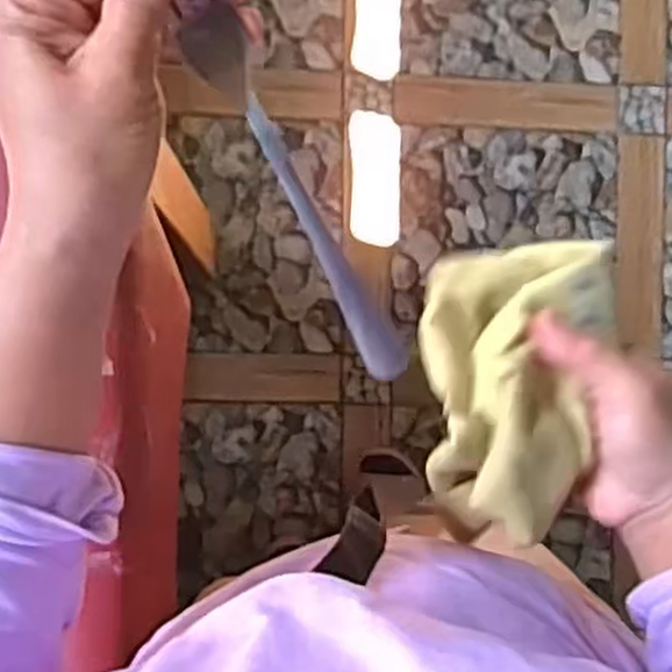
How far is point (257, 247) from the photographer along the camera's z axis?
4.367ft

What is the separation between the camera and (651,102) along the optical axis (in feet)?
4.478

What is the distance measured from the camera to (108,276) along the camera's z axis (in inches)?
12.91

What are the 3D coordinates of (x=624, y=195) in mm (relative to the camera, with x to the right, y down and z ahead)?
(427, -203, 1353)

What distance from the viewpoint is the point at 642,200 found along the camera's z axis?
1.350 metres

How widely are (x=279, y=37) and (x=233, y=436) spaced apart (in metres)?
0.565

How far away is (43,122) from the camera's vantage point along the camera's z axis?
0.309 metres

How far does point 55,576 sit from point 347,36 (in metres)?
1.155

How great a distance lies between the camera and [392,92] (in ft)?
4.457

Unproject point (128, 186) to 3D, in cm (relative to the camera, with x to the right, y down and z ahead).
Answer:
(-6.8, -4.8, 31.8)

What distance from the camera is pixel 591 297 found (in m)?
0.382

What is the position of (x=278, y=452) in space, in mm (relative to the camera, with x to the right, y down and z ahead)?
(-82, 171, 1316)

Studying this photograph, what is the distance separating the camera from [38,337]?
32.0cm

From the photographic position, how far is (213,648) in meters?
0.335

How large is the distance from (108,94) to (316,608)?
0.188 m

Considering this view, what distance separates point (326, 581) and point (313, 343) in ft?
3.263

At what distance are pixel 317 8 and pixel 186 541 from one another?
2.562 feet
